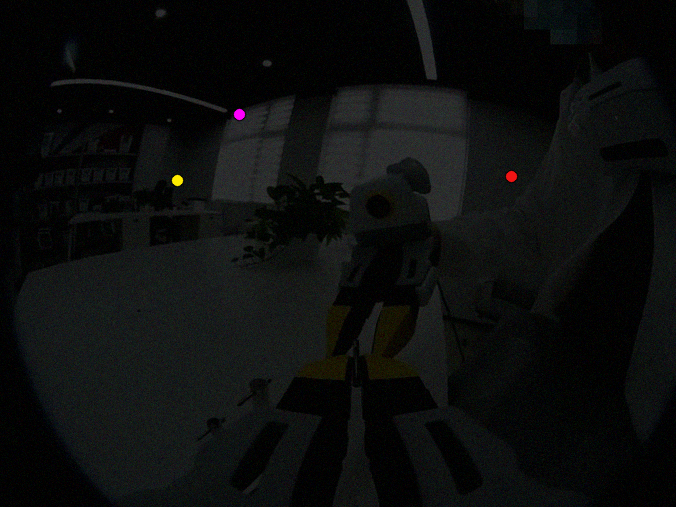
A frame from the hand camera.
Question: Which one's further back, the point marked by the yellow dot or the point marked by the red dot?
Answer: the point marked by the yellow dot

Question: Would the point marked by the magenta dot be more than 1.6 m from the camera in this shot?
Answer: yep

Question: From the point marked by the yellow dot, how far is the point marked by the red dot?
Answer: approx. 6.31 m

